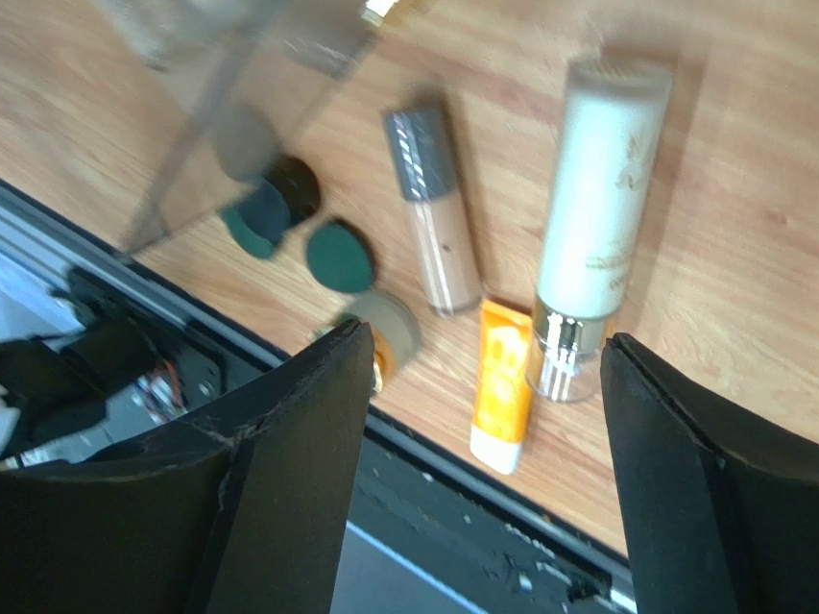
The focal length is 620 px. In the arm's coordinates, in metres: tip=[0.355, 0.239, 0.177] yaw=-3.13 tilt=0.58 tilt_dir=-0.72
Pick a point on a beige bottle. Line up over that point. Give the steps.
Beige bottle: at (422, 160)
Where the gripper would land: (628, 166)
Offset right in the image ~ -0.107 m
Offset up in the image ~ -0.018 m
Image right, in the arm's axes = (cos(yaw), sin(yaw)) = (cos(-3.13), sin(-3.13)) = (-1.000, -0.012)
Image up, in the arm's axes = (-sin(yaw), cos(yaw)) = (0.012, -1.000)
Move = offset right * image right + offset up * image up = -0.107 * (-1.000, -0.012) + (-0.018) * (0.012, -1.000) = (0.107, 0.019) m
New position = tip + move = (0.355, 0.239) + (0.107, 0.019) = (0.462, 0.258) m
Length of the move = sqrt(0.107**2 + 0.019**2) = 0.109 m
Lined up already (within 0.02 m)? 0.109 >= 0.02, so no
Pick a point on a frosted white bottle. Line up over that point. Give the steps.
Frosted white bottle: at (619, 88)
Where the gripper would land: (628, 166)
Offset right in the image ~ -0.008 m
Offset up in the image ~ 0.030 m
Image right, in the arm's axes = (cos(yaw), sin(yaw)) = (cos(-3.13), sin(-3.13)) = (-1.000, -0.012)
Image up, in the arm's axes = (-sin(yaw), cos(yaw)) = (0.012, -1.000)
Move = offset right * image right + offset up * image up = -0.008 * (-1.000, -0.012) + 0.030 * (0.012, -1.000) = (0.008, -0.030) m
New position = tip + move = (0.355, 0.239) + (0.008, -0.030) = (0.363, 0.209) m
Length of the move = sqrt(0.008**2 + (-0.030)**2) = 0.031 m
Lined up already (within 0.02 m)? 0.031 >= 0.02, so no
